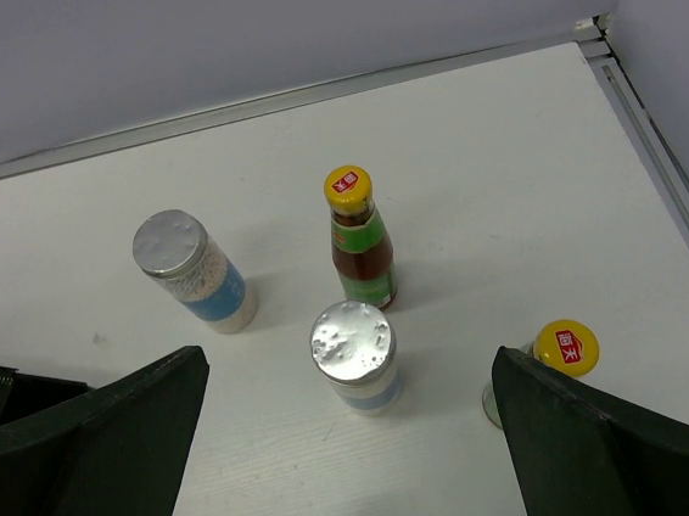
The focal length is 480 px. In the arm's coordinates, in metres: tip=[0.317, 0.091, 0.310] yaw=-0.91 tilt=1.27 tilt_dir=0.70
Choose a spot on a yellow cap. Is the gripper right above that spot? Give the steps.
Yellow cap: at (348, 190)
Going straight down, the gripper lands at: (398, 448)
Offset right in the image ≈ -0.017 m
Offset up in the image ≈ 0.148 m
Image right, in the arm's axes = (cos(yaw), sin(yaw)) = (cos(-0.91), sin(-0.91)) = (0.614, -0.790)
Image up, in the arm's axes = (-sin(yaw), cos(yaw)) = (0.790, 0.614)
Move = offset right × image right + offset up × image up = -0.017 × (0.614, -0.790) + 0.148 × (0.790, 0.614) = (0.106, 0.104) m
Target = tip + move = (0.317, 0.091) + (0.106, 0.104) = (0.423, 0.195) m
Length of the move = √(0.106² + 0.104²) = 0.148 m
Lined up (within 0.02 m)? 0.148 ≥ 0.02, so no
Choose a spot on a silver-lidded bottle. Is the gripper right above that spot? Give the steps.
Silver-lidded bottle: at (353, 353)
Going straight down, the gripper lands at: (398, 448)
Offset right in the image ≈ -0.020 m
Offset up in the image ≈ 0.047 m
Image right, in the arm's axes = (cos(yaw), sin(yaw)) = (cos(-0.91), sin(-0.91)) = (0.614, -0.790)
Image up, in the arm's axes = (-sin(yaw), cos(yaw)) = (0.790, 0.614)
Move = offset right × image right + offset up × image up = -0.020 × (0.614, -0.790) + 0.047 × (0.790, 0.614) = (0.025, 0.045) m
Target = tip + move = (0.317, 0.091) + (0.025, 0.045) = (0.342, 0.136) m
Length of the move = √(0.025² + 0.045²) = 0.051 m
Lined up (within 0.02 m)? 0.051 ≥ 0.02, so no
